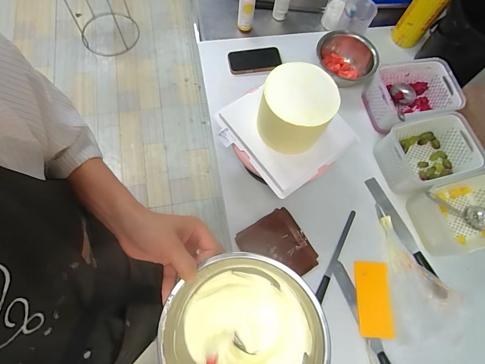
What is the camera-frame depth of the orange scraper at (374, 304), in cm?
62.9
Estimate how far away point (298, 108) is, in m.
0.47
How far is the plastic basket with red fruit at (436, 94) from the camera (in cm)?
75.4
